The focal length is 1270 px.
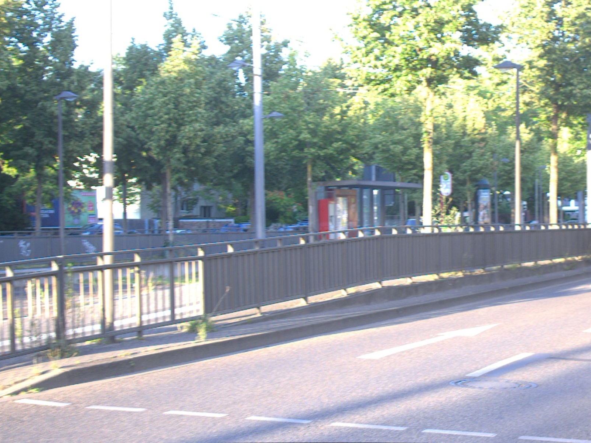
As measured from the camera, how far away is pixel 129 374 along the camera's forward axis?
469 inches

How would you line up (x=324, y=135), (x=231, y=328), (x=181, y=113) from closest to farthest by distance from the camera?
(x=231, y=328) < (x=181, y=113) < (x=324, y=135)

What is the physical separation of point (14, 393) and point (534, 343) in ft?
23.1

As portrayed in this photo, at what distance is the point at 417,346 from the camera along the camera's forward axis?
14869mm

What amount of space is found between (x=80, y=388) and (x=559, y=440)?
448 centimetres

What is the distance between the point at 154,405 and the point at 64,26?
43.1m

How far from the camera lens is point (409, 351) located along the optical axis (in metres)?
14.3

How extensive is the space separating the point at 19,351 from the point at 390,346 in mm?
4935

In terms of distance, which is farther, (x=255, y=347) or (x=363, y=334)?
(x=363, y=334)

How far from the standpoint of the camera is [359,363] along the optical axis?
13130 mm

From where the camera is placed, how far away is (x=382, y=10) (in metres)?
23.4

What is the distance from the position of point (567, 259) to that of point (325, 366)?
18832 mm

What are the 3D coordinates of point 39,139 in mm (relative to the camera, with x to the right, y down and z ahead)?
(-10596, -3369, 52568)

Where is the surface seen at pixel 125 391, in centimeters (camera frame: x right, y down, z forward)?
(-151, 150, 1124)

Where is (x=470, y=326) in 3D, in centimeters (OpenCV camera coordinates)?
(247, 147, 1781)

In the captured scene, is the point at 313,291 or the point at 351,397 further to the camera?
the point at 313,291

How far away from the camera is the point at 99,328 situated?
1538cm

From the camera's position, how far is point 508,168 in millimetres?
64942

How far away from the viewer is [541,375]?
12.2 m

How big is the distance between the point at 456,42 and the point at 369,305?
6.50 metres

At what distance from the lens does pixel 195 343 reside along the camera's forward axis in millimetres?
13732

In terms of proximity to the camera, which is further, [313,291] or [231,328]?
[313,291]

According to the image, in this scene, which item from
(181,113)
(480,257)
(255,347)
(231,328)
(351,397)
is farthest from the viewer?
(181,113)
